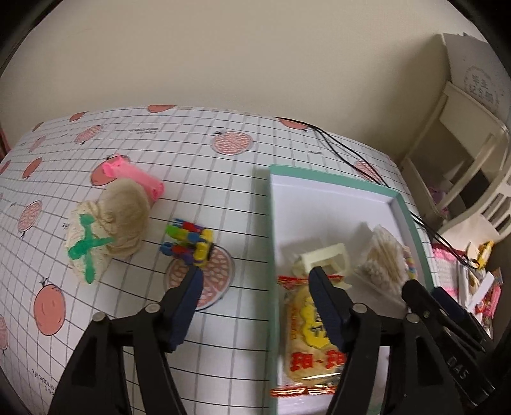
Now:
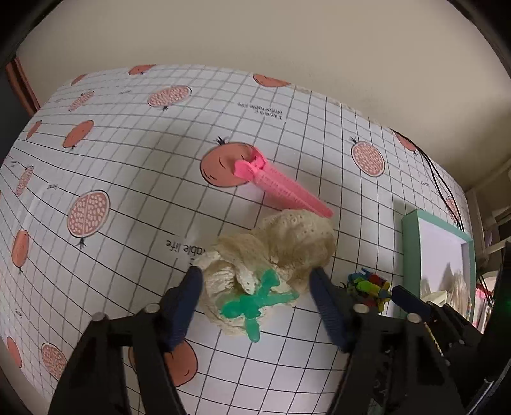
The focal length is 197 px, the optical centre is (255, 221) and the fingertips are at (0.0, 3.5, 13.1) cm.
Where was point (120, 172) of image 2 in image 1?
[50, 188]
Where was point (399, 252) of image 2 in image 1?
[258, 213]
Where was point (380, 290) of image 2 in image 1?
[189, 234]
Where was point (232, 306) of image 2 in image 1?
[74, 249]
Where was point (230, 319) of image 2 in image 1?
[76, 261]
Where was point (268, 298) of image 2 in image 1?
[93, 241]
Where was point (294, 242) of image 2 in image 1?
[112, 200]
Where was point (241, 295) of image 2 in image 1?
[79, 241]
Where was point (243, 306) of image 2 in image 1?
[80, 248]
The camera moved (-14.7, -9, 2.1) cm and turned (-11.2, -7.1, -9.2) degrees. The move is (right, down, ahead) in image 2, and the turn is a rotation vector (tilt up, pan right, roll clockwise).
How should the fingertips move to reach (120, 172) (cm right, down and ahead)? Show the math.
Same point in image 1: (50, 188)
Lens distortion: too large to triangulate
Estimated depth: about 18.5 cm
Right of the camera: about -15.7 cm
Down from the camera: about -5.7 cm
From the fingertips = (right, down, depth) - fingertips = (-15.7, -5.7, 18.5) - (0.0, 3.5, 13.1) = (-15.7, -9.2, 5.4) cm
Between the fingers? no
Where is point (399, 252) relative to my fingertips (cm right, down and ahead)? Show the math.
Same point in image 1: (258, 213)
Lens distortion: too large to triangulate
Estimated depth: about 20.1 cm
Right of the camera: about 18.4 cm
Down from the camera: about 4.0 cm
From the fingertips = (right, down, depth) - fingertips = (18.4, 4.0, 20.1) - (0.0, 3.5, 13.1) = (18.4, 0.5, 7.0) cm
Between the fingers? no
